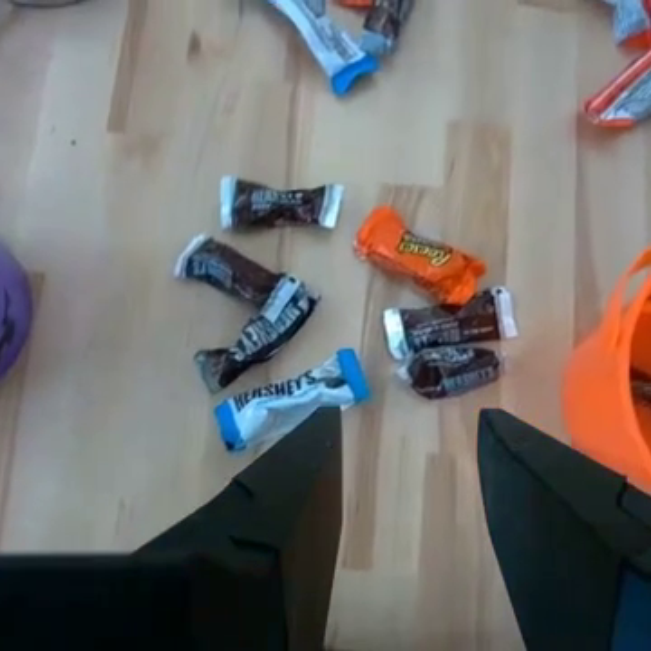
Splitting the image down the middle, would the right piece hold more or less of the dark brown candy bar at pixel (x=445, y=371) than the left piece?
more

Before grasping, the arm should get the dark brown candy bar into the image centre. Should the camera yaw right or left?
right

Which half of the photo, right or left, would you crop off to keep the dark brown milk-chocolate wrapper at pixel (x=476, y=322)?
left

